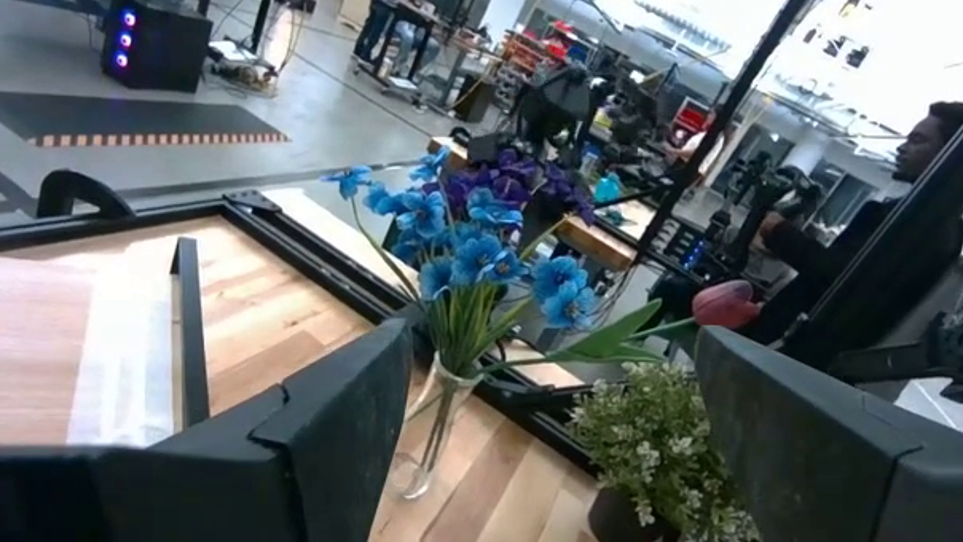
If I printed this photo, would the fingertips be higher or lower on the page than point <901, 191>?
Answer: Lower
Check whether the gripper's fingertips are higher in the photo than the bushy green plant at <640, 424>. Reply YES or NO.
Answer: YES
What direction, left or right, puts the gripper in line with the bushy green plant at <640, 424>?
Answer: Right
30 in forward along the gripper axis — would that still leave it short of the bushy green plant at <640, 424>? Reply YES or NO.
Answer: NO
